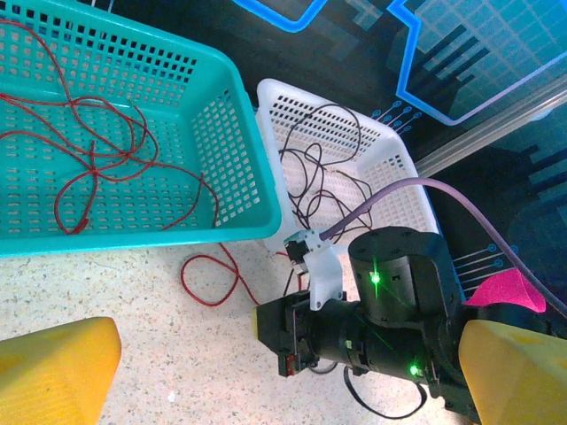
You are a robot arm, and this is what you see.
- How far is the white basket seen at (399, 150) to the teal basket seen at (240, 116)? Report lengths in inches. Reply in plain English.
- 14.3 inches
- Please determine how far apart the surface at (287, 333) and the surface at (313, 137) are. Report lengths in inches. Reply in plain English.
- Looks like 15.1 inches.
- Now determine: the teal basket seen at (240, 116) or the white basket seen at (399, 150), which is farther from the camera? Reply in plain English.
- The white basket, I'd say.
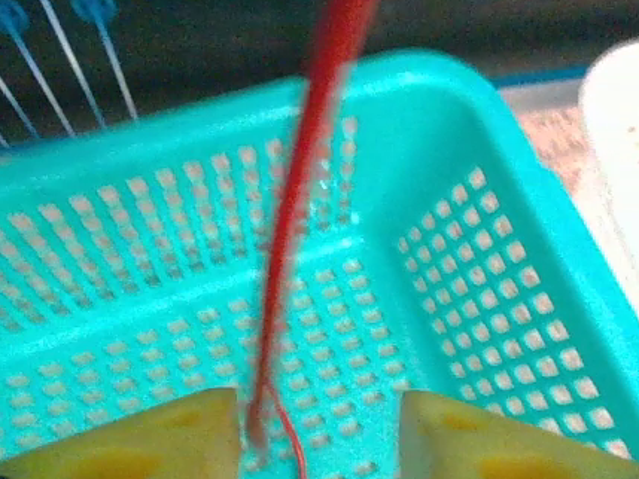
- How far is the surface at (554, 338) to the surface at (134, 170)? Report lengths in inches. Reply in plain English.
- 6.3 inches
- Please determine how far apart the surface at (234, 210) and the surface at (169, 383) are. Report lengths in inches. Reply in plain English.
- Looks like 3.5 inches.
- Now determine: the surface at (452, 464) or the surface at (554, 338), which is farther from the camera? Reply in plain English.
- The surface at (554, 338), I'd say.
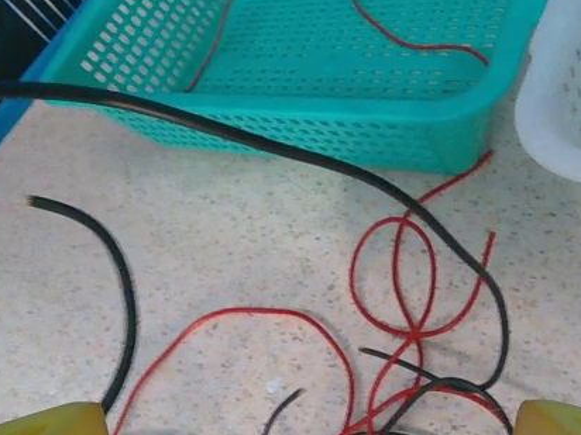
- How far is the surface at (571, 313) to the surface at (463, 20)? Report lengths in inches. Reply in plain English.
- 9.5 inches
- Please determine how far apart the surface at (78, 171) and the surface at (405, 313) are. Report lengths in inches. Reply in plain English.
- Looks like 14.1 inches.
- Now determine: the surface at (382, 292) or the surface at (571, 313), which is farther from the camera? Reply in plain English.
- The surface at (382, 292), I'd say.
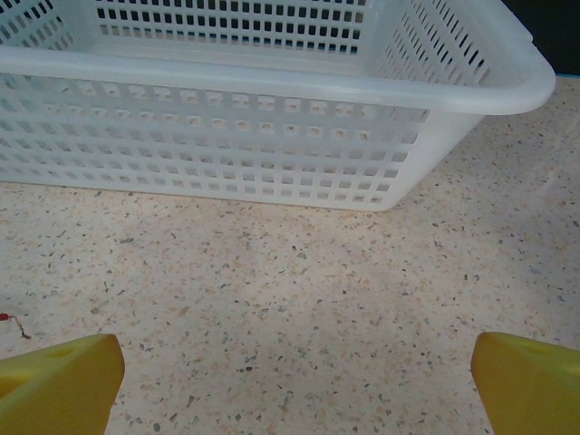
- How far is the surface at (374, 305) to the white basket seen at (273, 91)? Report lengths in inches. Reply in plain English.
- 4.7 inches
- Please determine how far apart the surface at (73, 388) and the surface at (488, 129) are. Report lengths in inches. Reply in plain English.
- Looks like 13.1 inches.
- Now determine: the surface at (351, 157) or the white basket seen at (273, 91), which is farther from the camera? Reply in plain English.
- The surface at (351, 157), I'd say.
